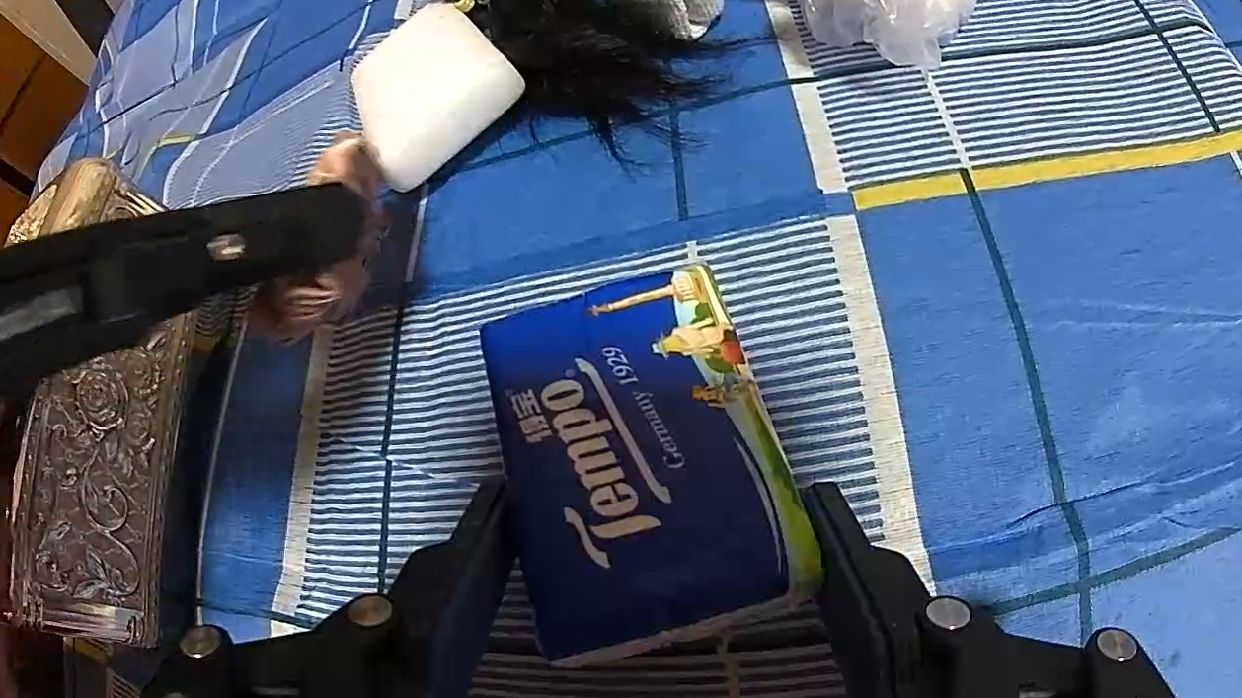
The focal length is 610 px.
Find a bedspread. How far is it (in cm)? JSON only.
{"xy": [1105, 333], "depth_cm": 11.9}
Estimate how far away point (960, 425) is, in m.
0.124
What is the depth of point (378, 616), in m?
0.075
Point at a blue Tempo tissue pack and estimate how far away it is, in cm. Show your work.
Location: (651, 453)
Edge pixels: (510, 498), (768, 430)
Span in pixels = √((768 - 510)² + (498 - 430)²) = 267 px
Actual span ≈ 5.0 cm
Distance from the camera = focal length × actual span / span in pixels = 610 × 5.0 / 267 = 11.4 cm
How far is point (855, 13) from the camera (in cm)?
14.6
